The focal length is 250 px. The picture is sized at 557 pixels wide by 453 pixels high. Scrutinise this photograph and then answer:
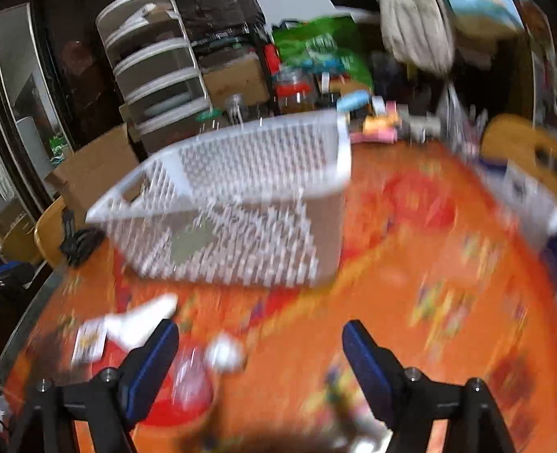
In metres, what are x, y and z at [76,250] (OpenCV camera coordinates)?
(-0.407, 0.037, 0.385)

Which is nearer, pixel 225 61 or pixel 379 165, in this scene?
pixel 379 165

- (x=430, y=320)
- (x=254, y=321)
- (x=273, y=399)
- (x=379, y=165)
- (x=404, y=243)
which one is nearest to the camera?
(x=273, y=399)

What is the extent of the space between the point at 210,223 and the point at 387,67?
1122 millimetres

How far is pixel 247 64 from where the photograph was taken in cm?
86.2

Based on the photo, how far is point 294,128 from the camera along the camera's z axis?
33.7 centimetres

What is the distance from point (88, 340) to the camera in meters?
0.231

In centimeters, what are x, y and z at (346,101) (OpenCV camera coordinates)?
(18.0, -33.0, 58.2)

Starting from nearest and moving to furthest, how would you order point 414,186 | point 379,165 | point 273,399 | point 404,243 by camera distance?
point 273,399 < point 404,243 < point 414,186 < point 379,165

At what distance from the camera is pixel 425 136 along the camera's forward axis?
1.637ft

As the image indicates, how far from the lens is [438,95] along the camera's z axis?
645mm

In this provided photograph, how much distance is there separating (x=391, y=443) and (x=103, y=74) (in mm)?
1528

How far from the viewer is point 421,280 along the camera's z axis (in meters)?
0.224

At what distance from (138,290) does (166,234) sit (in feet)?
0.466

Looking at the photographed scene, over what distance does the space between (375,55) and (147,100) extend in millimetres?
941

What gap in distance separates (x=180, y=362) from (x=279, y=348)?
100 mm

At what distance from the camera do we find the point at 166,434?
0.471 ft

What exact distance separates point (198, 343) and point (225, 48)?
3.390ft

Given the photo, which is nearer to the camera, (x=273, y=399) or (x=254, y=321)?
(x=273, y=399)

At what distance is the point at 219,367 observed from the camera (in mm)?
175

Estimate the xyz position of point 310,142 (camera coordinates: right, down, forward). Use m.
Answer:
(0.046, -0.121, 0.342)

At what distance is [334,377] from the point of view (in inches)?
6.71

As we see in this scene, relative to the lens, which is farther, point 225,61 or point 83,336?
point 225,61
